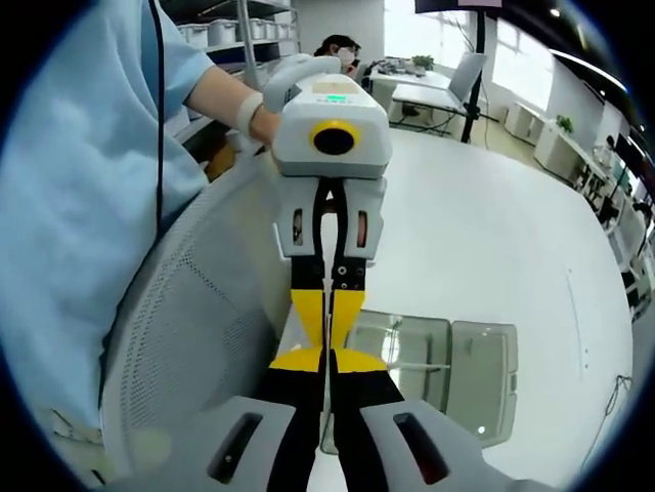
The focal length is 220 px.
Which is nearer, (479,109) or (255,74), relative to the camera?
(479,109)

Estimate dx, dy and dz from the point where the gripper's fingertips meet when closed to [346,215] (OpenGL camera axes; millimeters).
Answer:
(9, 86, -25)

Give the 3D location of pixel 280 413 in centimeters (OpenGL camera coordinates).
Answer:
(-1.4, -4.9, -5.0)

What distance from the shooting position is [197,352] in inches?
7.83

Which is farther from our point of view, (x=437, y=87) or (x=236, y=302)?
(x=437, y=87)

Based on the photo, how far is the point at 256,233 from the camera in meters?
0.276

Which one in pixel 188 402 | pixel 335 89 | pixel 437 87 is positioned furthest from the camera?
pixel 437 87

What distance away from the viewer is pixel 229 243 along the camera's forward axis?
0.247 m

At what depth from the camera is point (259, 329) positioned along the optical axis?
274 mm

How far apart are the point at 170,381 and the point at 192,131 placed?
147.3 centimetres

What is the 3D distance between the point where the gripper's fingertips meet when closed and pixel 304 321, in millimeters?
27

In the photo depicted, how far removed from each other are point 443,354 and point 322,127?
0.246m

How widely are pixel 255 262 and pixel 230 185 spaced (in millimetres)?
107

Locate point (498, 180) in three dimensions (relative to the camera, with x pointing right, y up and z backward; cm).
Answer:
(47.1, 19.1, -43.7)

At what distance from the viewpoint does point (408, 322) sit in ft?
0.728

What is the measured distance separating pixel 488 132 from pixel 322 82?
4.069 metres

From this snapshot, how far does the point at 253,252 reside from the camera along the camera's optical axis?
27.5cm

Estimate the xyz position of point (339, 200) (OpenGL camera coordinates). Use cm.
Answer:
(0.8, 3.8, -16.1)

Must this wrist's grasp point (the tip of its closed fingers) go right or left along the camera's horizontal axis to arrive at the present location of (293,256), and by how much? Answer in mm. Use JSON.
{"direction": "left", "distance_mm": 27}

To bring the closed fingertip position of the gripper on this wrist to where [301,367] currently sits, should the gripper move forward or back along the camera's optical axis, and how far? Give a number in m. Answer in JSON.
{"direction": "back", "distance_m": 0.044}

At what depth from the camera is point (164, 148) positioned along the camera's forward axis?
16.0 centimetres

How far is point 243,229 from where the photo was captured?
10.26 inches

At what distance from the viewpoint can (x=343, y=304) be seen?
0.448ft

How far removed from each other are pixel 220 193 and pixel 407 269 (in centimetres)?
27.3

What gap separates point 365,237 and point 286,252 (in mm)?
55

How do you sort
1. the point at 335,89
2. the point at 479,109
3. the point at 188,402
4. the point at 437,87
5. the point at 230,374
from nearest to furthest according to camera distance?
1. the point at 335,89
2. the point at 188,402
3. the point at 230,374
4. the point at 479,109
5. the point at 437,87

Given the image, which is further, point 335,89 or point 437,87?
point 437,87
